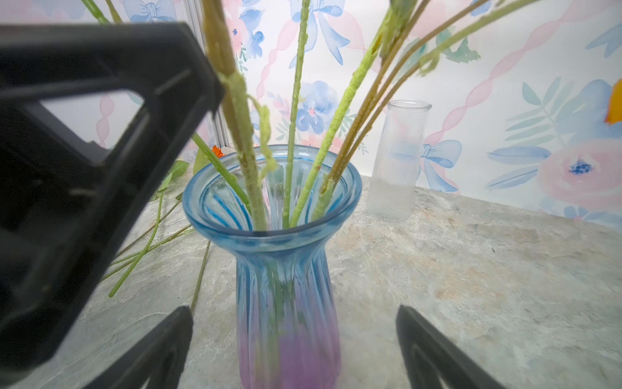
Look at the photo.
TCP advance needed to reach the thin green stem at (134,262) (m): 0.226
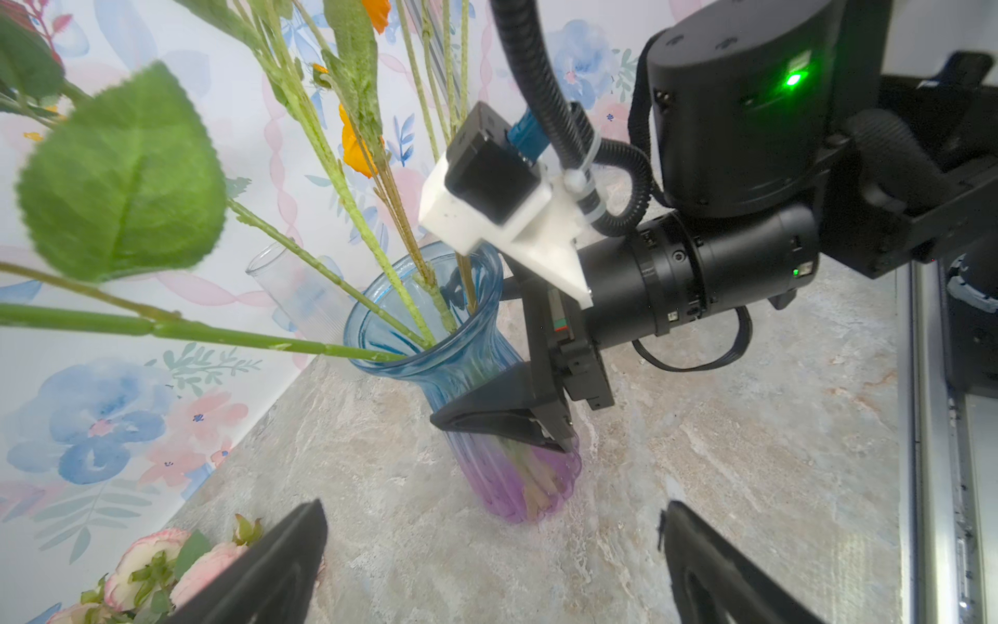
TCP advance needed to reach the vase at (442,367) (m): 0.096
